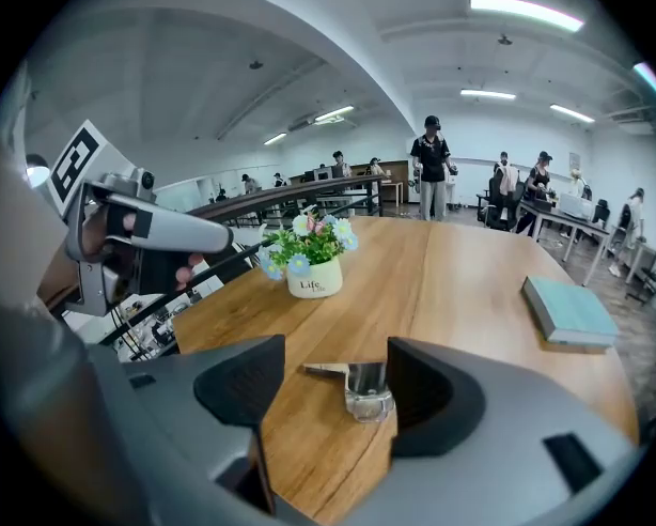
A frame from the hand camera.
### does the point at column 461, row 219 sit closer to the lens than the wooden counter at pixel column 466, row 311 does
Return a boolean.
false

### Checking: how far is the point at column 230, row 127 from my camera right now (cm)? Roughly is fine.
375 cm

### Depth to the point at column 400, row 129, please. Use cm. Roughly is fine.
385 cm

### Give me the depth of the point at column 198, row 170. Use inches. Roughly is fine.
162 in

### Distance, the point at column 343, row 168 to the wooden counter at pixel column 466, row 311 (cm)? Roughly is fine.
303 cm

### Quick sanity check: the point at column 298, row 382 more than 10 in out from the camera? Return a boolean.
false

